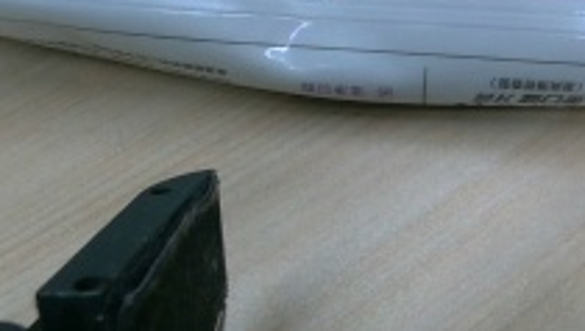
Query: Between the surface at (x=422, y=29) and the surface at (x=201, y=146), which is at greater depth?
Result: the surface at (x=201, y=146)
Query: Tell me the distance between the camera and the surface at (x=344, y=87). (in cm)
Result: 13.0 cm
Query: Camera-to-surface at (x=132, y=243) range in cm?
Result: 7.6 cm
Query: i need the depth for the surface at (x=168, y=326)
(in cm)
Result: 7.8 cm
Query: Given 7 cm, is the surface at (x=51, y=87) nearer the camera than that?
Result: no
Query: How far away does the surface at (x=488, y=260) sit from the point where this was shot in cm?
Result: 11.9 cm
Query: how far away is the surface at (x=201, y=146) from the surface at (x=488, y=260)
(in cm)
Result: 6.9 cm
